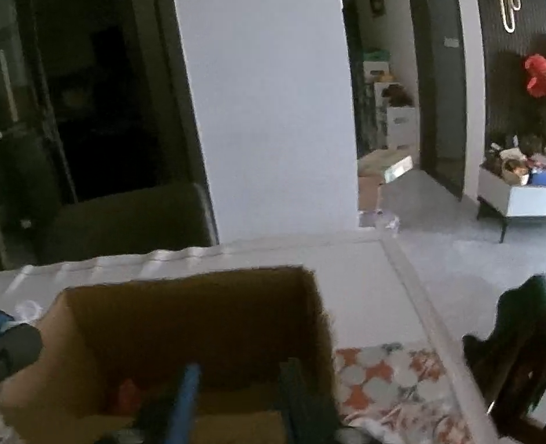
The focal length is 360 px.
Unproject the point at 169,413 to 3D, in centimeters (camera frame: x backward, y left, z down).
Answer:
(-7.7, 2.5, 4.7)

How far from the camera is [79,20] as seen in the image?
1247 mm

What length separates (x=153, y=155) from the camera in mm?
1543

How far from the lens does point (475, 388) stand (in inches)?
12.08

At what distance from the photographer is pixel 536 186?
1.741 meters

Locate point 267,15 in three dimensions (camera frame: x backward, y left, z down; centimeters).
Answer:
(-115.0, 0.2, -75.7)

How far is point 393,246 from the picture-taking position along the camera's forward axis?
597 millimetres

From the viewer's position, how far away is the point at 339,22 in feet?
3.826

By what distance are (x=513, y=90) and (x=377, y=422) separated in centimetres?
247.8

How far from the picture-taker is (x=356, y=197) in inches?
57.42

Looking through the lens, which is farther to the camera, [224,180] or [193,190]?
[224,180]

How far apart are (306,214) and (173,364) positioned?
3.920 feet

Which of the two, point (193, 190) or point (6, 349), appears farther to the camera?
point (193, 190)

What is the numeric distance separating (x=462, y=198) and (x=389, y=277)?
240.9 cm

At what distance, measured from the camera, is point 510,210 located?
182.4 centimetres

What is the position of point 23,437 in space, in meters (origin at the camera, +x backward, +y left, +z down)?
(-0.175, 0.179, 0.150)

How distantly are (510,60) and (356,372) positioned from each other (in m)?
2.446

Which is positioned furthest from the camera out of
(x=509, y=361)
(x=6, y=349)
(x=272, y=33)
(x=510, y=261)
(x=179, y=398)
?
(x=510, y=261)

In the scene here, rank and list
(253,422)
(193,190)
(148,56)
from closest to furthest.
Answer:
(253,422), (193,190), (148,56)

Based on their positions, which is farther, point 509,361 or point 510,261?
point 510,261

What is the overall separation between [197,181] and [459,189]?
2203mm

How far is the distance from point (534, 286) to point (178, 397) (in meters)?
0.424

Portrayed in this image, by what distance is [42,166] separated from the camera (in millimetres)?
1475
